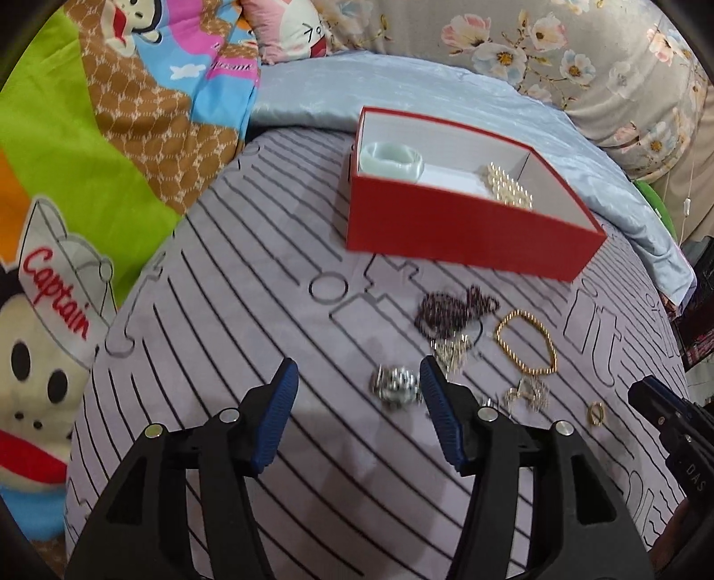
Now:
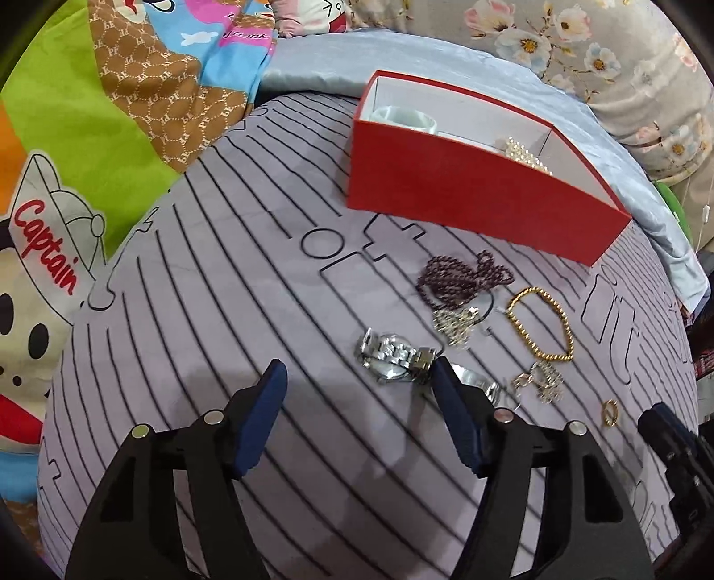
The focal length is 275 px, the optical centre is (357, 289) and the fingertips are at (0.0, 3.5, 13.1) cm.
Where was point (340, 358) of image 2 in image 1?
[356, 392]
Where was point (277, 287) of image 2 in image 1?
[293, 332]
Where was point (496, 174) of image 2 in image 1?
[480, 214]
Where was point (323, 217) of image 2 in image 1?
[326, 263]
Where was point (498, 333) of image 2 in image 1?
[488, 356]
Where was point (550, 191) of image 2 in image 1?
[530, 223]
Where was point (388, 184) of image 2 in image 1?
[383, 229]
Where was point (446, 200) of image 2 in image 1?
[435, 238]
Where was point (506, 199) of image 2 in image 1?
[490, 233]
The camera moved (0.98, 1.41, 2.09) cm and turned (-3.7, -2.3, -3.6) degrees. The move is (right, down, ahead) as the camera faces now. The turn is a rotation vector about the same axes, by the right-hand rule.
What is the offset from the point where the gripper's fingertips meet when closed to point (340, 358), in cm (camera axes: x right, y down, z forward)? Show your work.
Match in image 1: (356, 392)
Lens distortion: small
Corrected for the turn = (356, 392) rotated by (3.7, 2.3, 3.6) degrees = (361, 372)
Disparity in x = 361 - 340 = 21 px
Pixels from centre = 361 - 357 = 4 px
Depth = (focal length · move right - pixels from centre · move ahead) / disparity = (275 · 0.98 - 4 · 2.09) / 21 = (269.5 - 8.36) / 21 = 261.14 / 21 = 12.4 cm
Right of the camera = (x - centre x) · depth / focal length = (340 - 357) · 12.4 / 275 = -0.8 cm
Down from the camera = (y - centre y) · depth / focal length = (358 - 289) · 12.4 / 275 = 3.1 cm
Offset = (right, down, depth) - fingertips = (-0.8, 3.1, 12.4) - (0.0, 3.5, 13.1) = (-0.8, -0.4, -0.7) cm
Is that point where the fingertips would close? yes
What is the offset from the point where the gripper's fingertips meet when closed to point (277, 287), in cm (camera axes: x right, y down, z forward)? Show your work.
Match in image 1: (293, 332)
Lens distortion: small
Corrected for the turn = (293, 332) rotated by (3.7, 2.3, 3.6) degrees = (303, 310)
Disparity in x = 303 - 277 = 26 px
Pixels from centre = 303 - 357 = -54 px
Depth = (focal length · move right - pixels from centre · move ahead) / disparity = (275 · 0.98 - (-54) · 2.09) / 26 = (269.5 - (-112.86)) / 26 = 382.36 / 26 = 14.7 cm
Right of the camera = (x - centre x) · depth / focal length = (277 - 357) · 14.7 / 275 = -4.3 cm
Down from the camera = (y - centre y) · depth / focal length = (287 - 289) · 14.7 / 275 = -0.1 cm
Offset = (right, down, depth) - fingertips = (-4.3, -0.1, 14.7) - (0.0, 3.5, 13.1) = (-4.3, -3.6, 1.6) cm
Is that point where the fingertips would close? no
